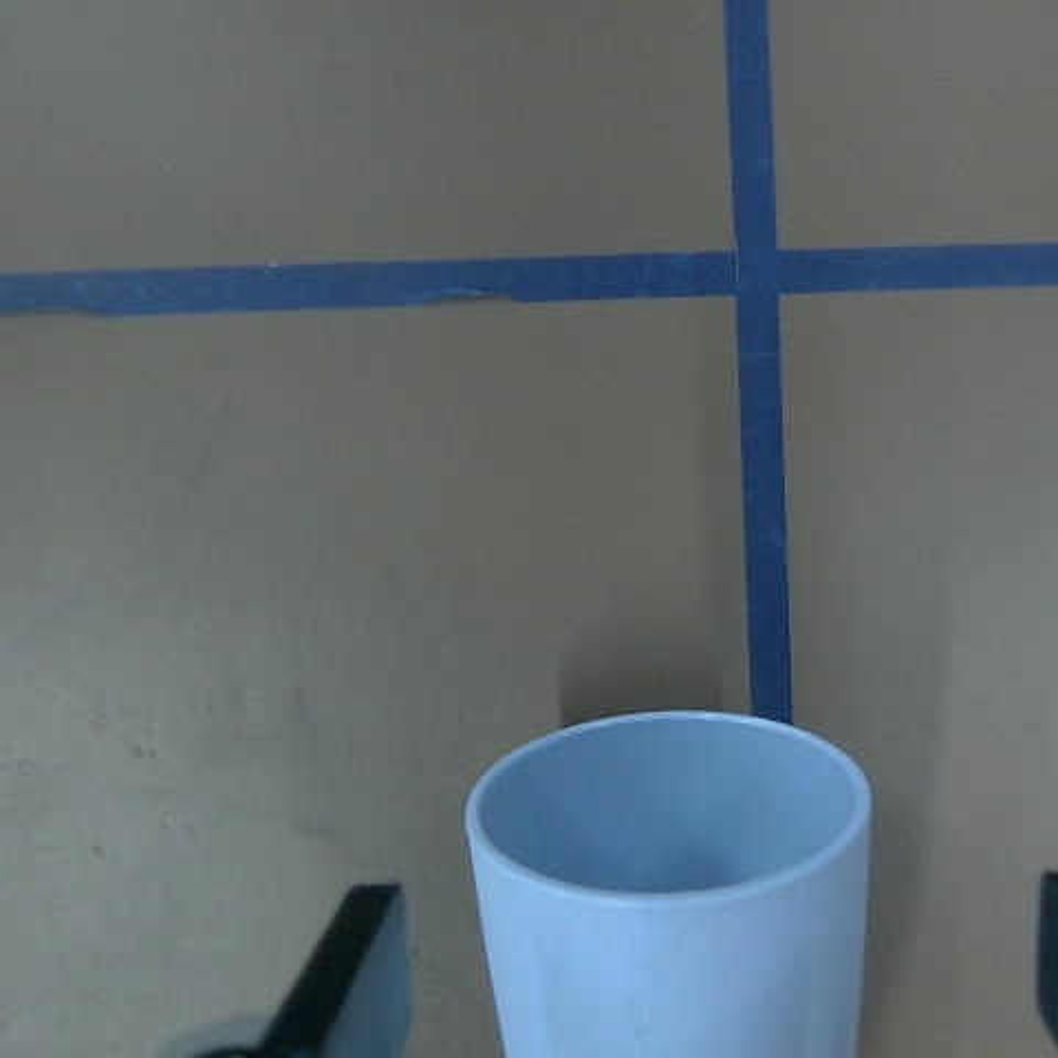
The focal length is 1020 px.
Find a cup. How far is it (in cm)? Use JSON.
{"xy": [671, 860], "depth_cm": 23.5}
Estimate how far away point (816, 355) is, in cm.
23.5
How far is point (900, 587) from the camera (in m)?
0.243
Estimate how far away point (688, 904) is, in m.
0.164
